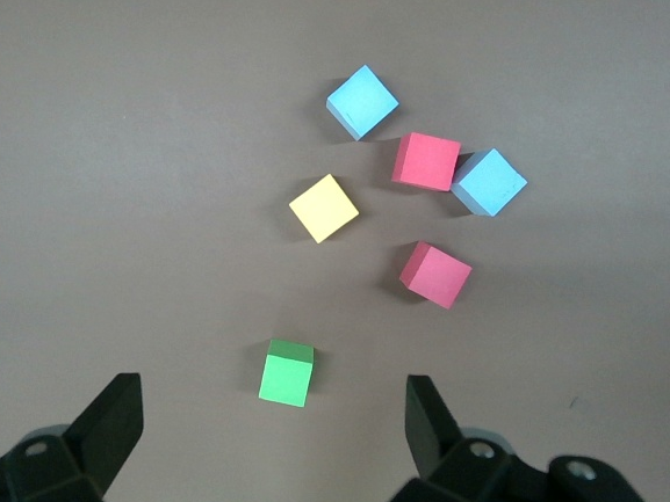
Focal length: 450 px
With the yellow block @ (323, 209) as the reference, the red foam cube @ (433, 275) lies to the right in the picture.
If the red block @ (426, 159) were picked up and set down at the yellow block @ (323, 209), it would have traveled across the image to the left.
The gripper backs away from the blue block @ (361, 102) by moving to the left.
The red foam cube @ (433, 275), when compared with the green block @ (289, 363) in the photo, sits on the right.
The way the blue block @ (361, 102) must go, vertically in the frame, to land at the yellow block @ (323, 209) is down.
Along the image's vertical axis, the red block @ (426, 159) is displaced from the green block @ (289, 363) in this direction: up.
